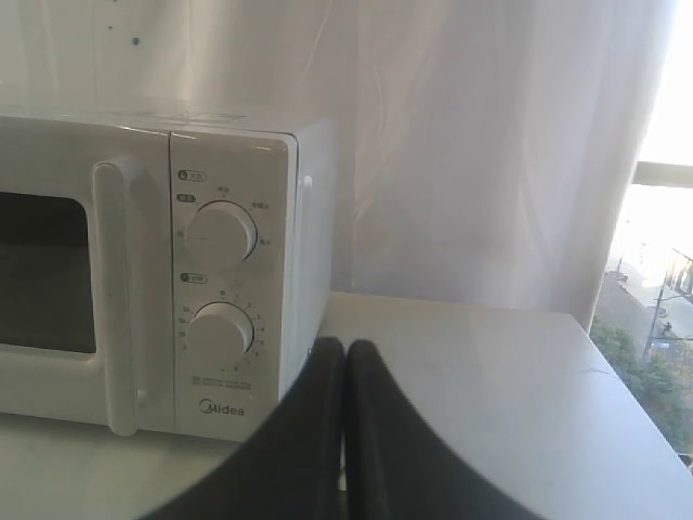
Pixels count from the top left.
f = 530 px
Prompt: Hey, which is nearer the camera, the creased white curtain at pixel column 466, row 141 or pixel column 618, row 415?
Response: The nearer one is pixel column 618, row 415.

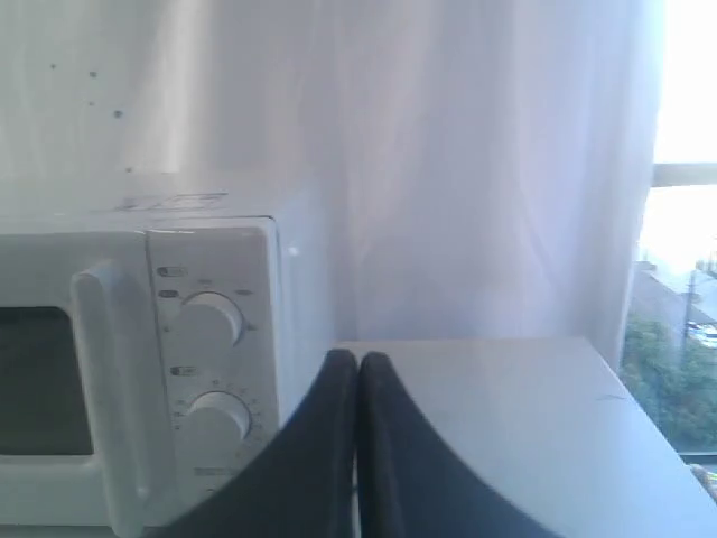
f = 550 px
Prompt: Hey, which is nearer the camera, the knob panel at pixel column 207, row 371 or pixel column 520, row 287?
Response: The nearer one is the knob panel at pixel column 207, row 371.

